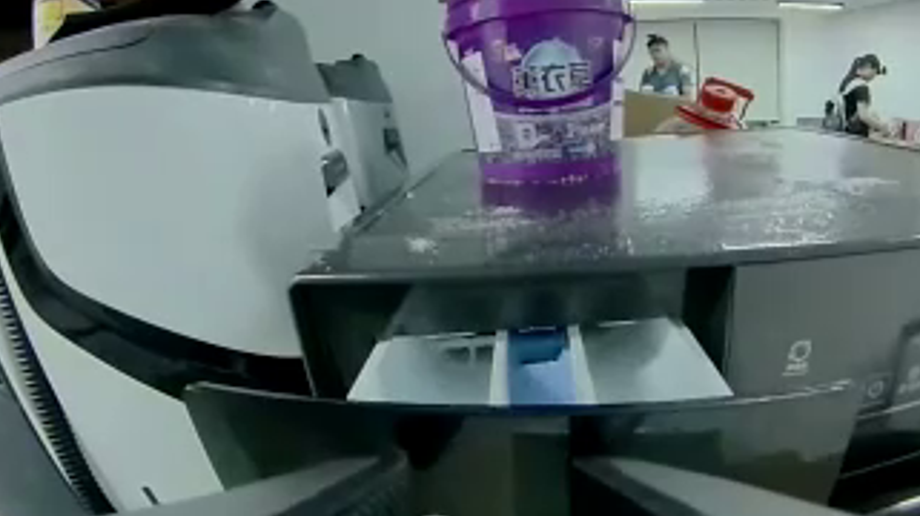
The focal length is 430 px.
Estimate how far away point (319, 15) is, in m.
1.44
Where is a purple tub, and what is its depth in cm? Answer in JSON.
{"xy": [537, 35], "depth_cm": 31.7}
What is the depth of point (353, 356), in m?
0.23
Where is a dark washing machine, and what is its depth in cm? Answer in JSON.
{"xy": [849, 325], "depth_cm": 17.2}
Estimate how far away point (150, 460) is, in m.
0.38
